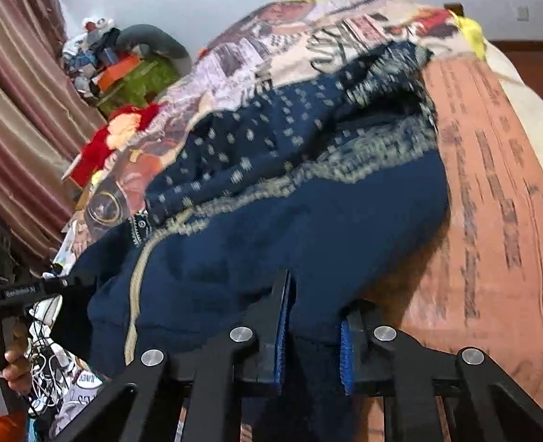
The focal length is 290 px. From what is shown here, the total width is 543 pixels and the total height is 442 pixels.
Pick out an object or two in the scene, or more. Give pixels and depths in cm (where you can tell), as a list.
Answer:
- red plush toy (117, 137): 76.9 cm
- navy garment (307, 222)
- printed blanket (521, 213): 11.9 cm

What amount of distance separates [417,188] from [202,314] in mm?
149

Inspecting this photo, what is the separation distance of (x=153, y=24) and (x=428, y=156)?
2.100 meters

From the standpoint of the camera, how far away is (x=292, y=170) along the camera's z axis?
276 millimetres

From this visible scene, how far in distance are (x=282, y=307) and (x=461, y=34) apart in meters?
0.576

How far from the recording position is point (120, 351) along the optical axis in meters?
0.187

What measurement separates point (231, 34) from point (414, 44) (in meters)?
0.707

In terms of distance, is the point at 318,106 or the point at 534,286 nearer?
the point at 534,286

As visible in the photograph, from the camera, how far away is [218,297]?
0.546 feet

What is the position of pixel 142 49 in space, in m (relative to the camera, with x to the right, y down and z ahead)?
(-0.868, -1.061, 1.515)

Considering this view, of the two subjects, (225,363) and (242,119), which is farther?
(242,119)

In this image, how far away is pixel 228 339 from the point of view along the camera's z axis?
0.079 meters

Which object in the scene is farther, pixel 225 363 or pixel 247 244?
pixel 247 244

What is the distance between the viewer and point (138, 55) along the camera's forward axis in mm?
1532

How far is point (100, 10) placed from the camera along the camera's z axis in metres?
1.468

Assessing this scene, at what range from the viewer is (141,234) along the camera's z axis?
0.289 metres

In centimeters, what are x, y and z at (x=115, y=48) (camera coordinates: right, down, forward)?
(-102.4, -103.5, 141.5)

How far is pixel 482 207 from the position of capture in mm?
140
